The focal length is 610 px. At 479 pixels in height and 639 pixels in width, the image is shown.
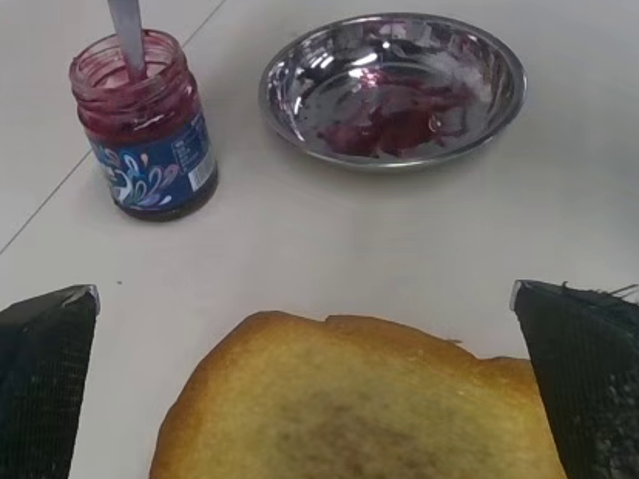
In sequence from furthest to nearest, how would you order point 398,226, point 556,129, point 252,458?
point 556,129 > point 398,226 > point 252,458

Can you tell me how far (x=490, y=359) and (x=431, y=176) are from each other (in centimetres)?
12.0

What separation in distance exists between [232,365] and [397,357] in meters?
0.061

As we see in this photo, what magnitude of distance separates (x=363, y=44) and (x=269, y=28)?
0.283 feet

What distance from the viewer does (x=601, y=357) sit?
8.1 centimetres

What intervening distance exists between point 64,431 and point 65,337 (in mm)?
13

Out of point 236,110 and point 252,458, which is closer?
point 252,458

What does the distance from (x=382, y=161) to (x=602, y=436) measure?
234mm

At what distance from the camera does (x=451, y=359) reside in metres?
0.224

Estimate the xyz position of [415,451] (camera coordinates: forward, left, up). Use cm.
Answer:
(20.3, -3.1, -7.0)

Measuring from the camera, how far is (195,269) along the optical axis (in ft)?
0.942

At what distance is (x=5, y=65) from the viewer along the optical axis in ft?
1.416

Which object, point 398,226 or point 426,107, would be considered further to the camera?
point 426,107

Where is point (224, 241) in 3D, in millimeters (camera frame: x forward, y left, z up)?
(298, 47, -2)

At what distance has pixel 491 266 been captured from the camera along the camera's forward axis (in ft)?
0.916

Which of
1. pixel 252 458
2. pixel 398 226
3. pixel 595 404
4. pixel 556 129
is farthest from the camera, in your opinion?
pixel 556 129

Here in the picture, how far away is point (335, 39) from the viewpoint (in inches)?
14.79

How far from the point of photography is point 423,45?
1.220 feet

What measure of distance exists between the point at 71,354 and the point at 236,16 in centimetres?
40.5

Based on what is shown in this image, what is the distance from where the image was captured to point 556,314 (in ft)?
0.308

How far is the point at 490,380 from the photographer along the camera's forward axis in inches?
8.55

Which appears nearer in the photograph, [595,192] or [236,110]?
[595,192]

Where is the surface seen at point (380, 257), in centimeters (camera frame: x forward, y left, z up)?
(28.6, -2.7, -0.9)
